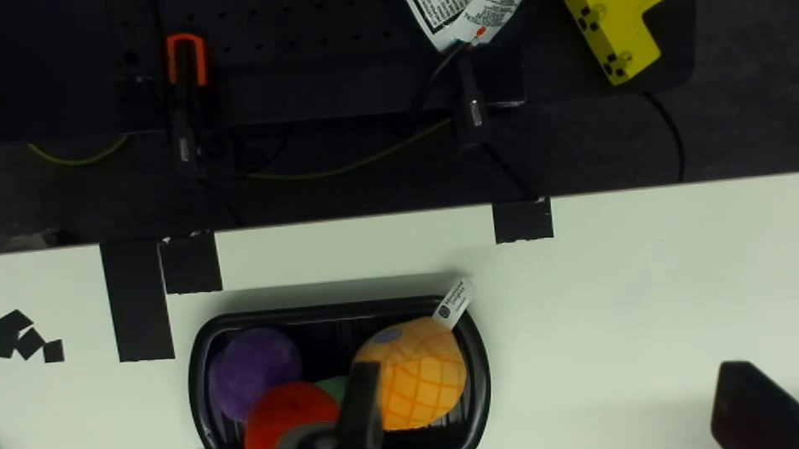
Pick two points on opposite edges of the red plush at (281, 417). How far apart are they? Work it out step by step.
Actual size ≈ 7.1 cm
Opposite edges: (244, 439), (327, 391)
Size in pixels = sqrt((327 - 244)^2 + (439 - 391)^2) = 96 px
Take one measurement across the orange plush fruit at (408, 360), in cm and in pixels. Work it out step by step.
Actual size ≈ 8.1 cm
Opposite edges: (392, 326), (438, 419)
Size in pixels = sqrt((438 - 392)^2 + (419 - 326)^2) = 104 px
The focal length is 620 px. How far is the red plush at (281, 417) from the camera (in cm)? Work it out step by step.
Depth = focal length * actual size / size in pixels = 620 * 7.1 / 96 = 45.9 cm
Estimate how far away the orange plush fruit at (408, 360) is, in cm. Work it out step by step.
Depth = focal length * actual size / size in pixels = 620 * 8.1 / 104 = 48.3 cm
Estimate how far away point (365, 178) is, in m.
1.302
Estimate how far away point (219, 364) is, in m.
0.503
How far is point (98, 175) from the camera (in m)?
1.300
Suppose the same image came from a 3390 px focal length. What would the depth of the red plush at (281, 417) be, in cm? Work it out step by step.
Depth = focal length * actual size / size in pixels = 3390 * 7.1 / 96 = 250.7 cm
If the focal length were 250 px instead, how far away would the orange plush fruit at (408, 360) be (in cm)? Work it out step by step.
Depth = focal length * actual size / size in pixels = 250 * 8.1 / 104 = 19.5 cm
